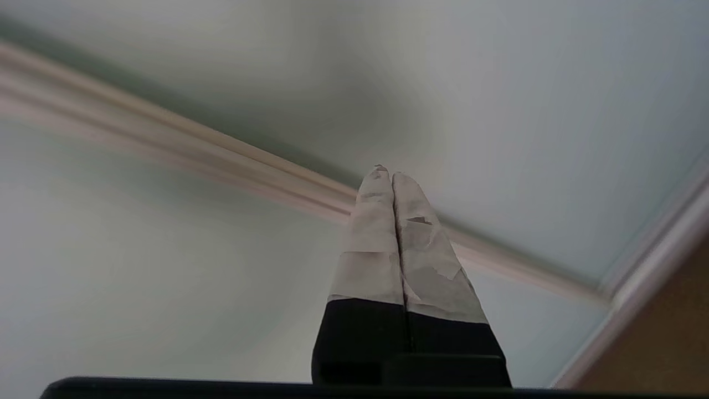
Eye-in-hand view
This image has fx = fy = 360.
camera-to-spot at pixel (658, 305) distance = 689mm
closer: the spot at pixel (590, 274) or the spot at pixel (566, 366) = the spot at pixel (590, 274)
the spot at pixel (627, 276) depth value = 536mm
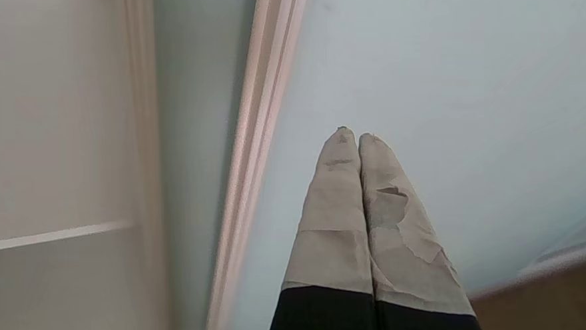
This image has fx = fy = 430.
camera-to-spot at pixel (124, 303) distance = 922mm
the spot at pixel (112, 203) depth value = 530mm
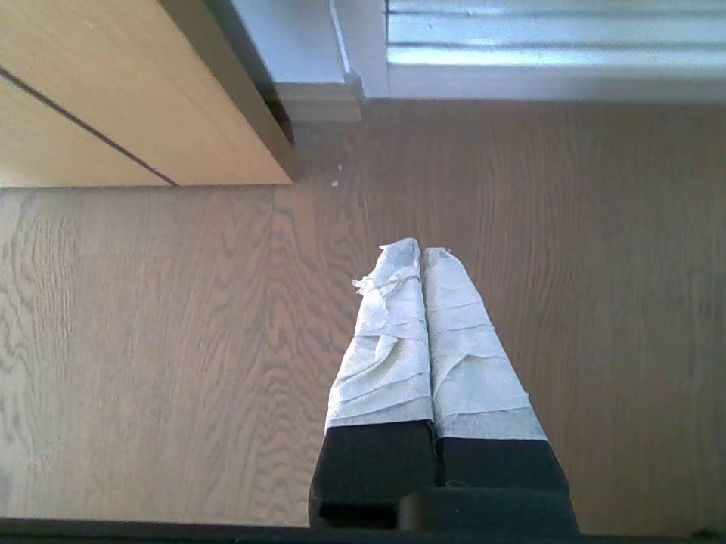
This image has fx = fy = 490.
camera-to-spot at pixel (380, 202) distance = 652mm
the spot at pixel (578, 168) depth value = 641mm
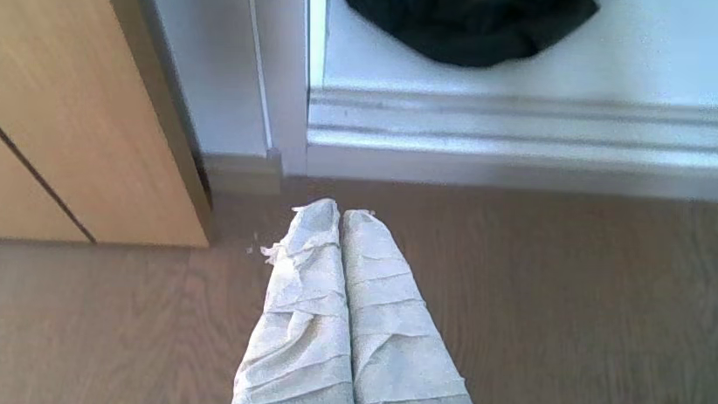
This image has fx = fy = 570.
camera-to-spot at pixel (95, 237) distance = 702mm
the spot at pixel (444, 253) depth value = 785mm
